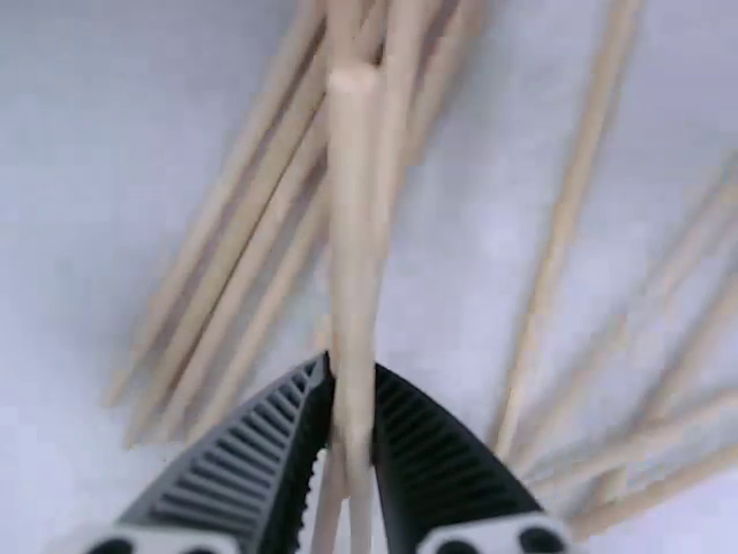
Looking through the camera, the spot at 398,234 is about 0.134 meters away.
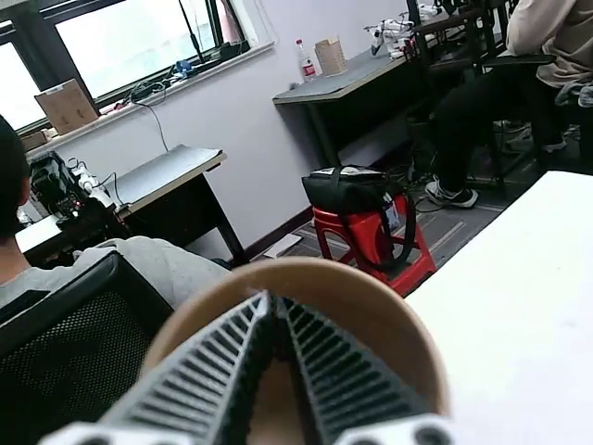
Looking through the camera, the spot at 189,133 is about 2.104 meters away.
